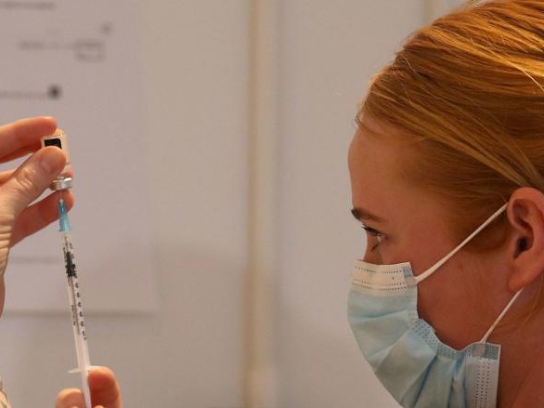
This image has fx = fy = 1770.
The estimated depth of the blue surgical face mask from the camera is 1.13 m.
